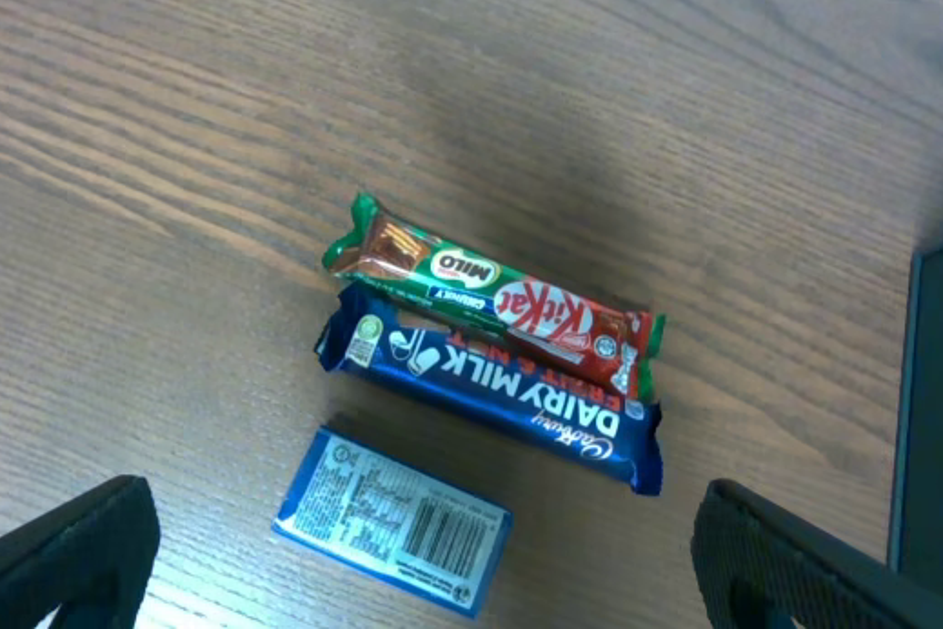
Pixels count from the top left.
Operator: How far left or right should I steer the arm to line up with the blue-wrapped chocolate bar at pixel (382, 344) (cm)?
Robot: Around 1.4 cm left.
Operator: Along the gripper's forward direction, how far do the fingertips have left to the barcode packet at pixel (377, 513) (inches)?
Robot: About 3.1 in.
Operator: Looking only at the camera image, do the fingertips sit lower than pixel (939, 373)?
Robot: Yes.
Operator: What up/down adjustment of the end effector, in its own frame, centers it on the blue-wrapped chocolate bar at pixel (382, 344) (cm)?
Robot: The up/down move of the end effector in its own frame that lines it up with the blue-wrapped chocolate bar at pixel (382, 344) is 4.2 cm down.
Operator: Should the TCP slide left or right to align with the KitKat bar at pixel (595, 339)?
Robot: Right for the KitKat bar at pixel (595, 339).
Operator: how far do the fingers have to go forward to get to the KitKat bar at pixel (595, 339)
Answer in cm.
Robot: The KitKat bar at pixel (595, 339) is 13.3 cm ahead.
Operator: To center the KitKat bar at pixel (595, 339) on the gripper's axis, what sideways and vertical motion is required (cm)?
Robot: In the gripper frame, pointing the fingers straight at the KitKat bar at pixel (595, 339) calls for a shift of 6.9 cm right and 4.4 cm down.
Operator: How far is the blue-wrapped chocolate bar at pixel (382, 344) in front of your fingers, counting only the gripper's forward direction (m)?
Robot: 0.125 m along the approach axis.
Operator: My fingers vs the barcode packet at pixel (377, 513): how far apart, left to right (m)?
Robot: Something like 0.014 m left.
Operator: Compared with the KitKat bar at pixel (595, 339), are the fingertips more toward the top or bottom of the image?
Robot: The fingertips are closer to the bottom edge than the KitKat bar at pixel (595, 339).
